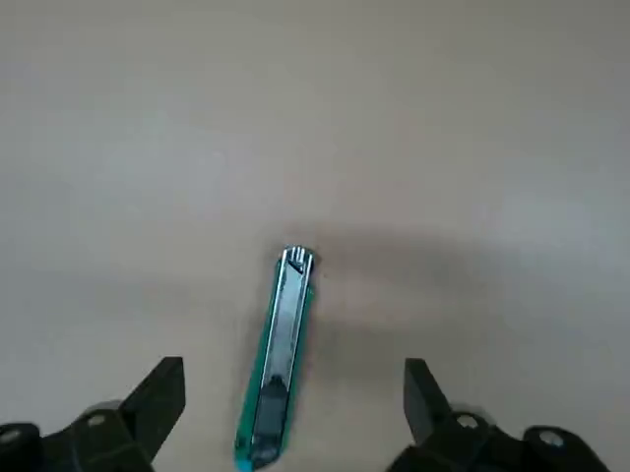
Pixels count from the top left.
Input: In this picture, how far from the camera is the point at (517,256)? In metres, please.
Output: Estimated at 0.292 m.
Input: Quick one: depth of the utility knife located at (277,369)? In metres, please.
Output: 0.278 m or so.
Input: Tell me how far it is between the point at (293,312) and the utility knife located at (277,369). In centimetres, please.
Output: It's about 4.4 cm.
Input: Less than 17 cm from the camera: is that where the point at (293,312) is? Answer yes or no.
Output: no
